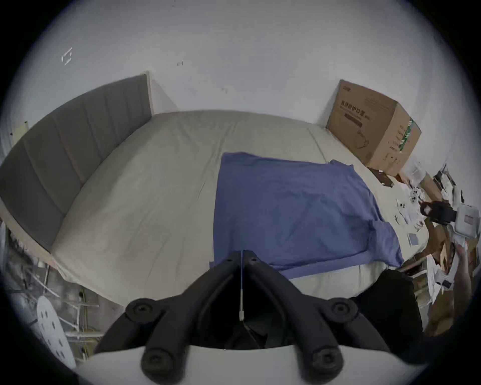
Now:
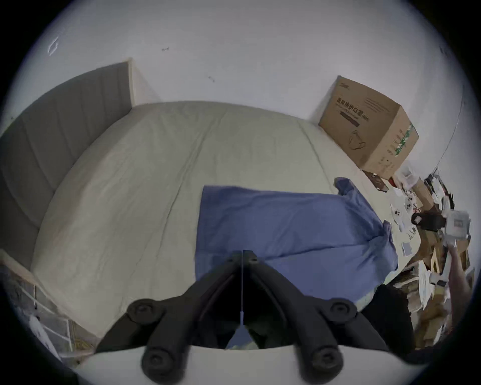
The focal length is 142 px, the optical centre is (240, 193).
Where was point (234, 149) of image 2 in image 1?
[249, 150]
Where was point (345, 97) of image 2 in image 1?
[347, 100]
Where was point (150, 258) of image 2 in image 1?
[182, 232]
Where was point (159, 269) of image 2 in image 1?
[189, 241]
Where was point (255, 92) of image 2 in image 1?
[265, 100]
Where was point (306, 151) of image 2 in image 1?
[313, 151]
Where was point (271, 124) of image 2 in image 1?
[281, 129]
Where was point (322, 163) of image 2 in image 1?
[328, 161]
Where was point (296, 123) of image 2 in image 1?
[304, 127]
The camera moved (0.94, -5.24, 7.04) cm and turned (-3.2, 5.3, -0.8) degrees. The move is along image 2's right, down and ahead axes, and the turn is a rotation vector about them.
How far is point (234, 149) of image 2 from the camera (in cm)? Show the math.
Match in image 1: (249, 150)
Lens distortion: small
Corrected for the turn = (249, 150) rotated by (3.2, -5.3, 0.8) degrees = (237, 141)
Shift in y = 141 - 149 = -8 px, too small to triangulate
Estimated depth ≈ 48.1 cm
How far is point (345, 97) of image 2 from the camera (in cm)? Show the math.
Match in image 1: (347, 100)
Lens distortion: too large to triangulate
Estimated depth ≈ 69.9 cm
